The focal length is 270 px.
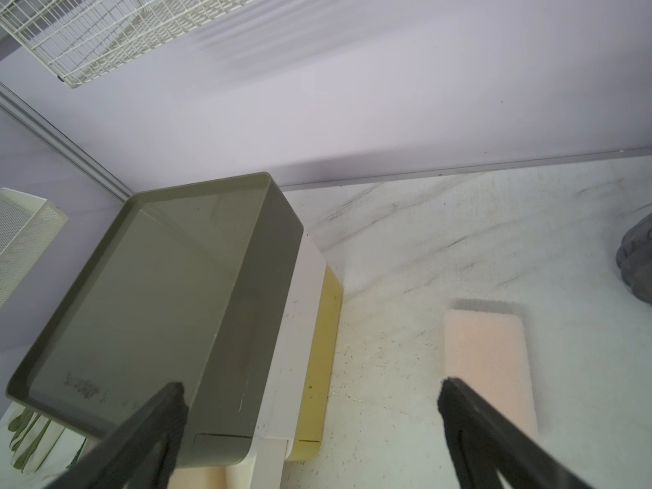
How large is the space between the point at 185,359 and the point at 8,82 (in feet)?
2.443

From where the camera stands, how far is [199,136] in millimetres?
523

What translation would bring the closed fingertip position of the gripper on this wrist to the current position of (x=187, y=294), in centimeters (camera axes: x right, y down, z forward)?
(-10.1, -1.3, 10.8)

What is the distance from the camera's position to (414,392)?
309 millimetres

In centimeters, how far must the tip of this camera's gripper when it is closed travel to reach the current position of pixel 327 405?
26.9

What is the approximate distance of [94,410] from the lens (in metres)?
0.179

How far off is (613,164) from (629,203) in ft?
0.187

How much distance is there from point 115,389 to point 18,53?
25.11 inches

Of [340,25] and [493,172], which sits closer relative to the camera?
[340,25]

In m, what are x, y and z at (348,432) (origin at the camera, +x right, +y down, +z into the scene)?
(0.024, 0.194, 0.310)

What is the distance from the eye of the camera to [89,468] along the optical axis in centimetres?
5.8

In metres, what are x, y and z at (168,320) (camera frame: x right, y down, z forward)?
(-0.117, 0.052, 0.197)

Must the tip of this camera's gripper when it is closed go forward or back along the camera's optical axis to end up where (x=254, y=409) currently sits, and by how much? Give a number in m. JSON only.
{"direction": "forward", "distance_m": 0.109}

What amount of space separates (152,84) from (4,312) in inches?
21.81

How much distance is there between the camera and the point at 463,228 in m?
0.385

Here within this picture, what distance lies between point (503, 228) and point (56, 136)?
91.3 cm

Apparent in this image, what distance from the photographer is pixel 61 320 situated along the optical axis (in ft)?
0.794

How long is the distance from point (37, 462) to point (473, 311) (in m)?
0.690

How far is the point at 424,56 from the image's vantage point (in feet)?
1.105

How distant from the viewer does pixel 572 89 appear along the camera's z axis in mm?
337

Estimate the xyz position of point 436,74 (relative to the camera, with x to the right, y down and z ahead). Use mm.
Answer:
(138, -199, 350)

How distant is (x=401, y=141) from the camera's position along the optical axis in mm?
438

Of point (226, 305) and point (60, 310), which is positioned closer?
point (226, 305)

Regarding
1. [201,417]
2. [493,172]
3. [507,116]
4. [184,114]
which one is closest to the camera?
[201,417]

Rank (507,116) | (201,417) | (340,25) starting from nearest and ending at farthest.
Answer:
(201,417) < (340,25) < (507,116)

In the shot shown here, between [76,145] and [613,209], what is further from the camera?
[76,145]

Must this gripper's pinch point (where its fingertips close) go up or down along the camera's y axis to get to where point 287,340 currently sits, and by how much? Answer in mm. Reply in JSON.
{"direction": "down", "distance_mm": 32}
